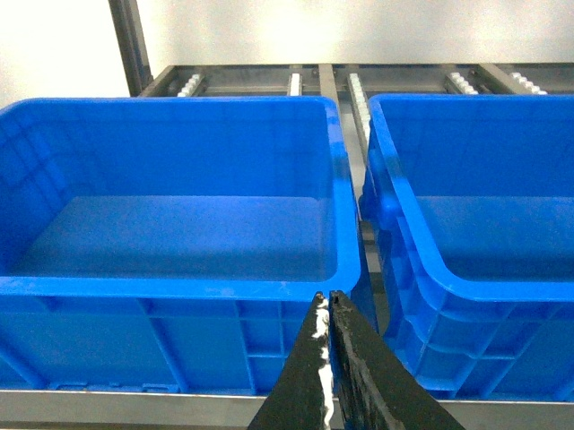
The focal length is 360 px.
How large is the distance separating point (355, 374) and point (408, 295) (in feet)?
0.755

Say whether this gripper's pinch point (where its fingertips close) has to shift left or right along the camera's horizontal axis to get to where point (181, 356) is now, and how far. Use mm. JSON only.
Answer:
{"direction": "left", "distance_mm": 98}

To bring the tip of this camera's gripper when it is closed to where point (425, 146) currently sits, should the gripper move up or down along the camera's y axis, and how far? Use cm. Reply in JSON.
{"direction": "up", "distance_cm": 13.0}

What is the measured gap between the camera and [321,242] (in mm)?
489

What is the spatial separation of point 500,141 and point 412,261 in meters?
0.332

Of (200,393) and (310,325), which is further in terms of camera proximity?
(200,393)

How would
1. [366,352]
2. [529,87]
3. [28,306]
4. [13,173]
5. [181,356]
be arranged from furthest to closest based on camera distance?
[529,87] → [13,173] → [181,356] → [28,306] → [366,352]

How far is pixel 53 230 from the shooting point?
20.28 inches

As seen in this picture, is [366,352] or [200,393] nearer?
[366,352]

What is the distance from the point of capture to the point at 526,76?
3.437 feet

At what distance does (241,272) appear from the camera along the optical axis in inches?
18.00

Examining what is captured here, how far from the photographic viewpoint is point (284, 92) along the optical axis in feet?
3.453

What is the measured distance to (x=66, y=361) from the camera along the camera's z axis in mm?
296

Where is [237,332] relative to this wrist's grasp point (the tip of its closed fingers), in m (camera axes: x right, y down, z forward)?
(-0.050, 0.055, 0.154)

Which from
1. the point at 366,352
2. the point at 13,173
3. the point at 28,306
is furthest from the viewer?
the point at 13,173

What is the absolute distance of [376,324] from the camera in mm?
365

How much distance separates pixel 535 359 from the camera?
0.275 meters

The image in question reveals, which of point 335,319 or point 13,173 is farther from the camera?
point 13,173

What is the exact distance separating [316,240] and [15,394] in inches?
13.83

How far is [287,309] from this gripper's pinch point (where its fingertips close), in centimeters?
13.6

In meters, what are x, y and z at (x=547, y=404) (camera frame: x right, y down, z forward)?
(0.219, 0.158, 0.312)

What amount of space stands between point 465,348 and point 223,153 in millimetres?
390

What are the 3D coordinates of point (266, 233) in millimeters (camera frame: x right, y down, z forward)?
(-40, 13, 505)

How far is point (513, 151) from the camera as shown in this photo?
1.653 ft

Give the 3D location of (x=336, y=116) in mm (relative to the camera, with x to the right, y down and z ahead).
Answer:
(48, -125, 420)

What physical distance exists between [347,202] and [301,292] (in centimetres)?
10.2

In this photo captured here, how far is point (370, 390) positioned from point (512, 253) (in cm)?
49.1
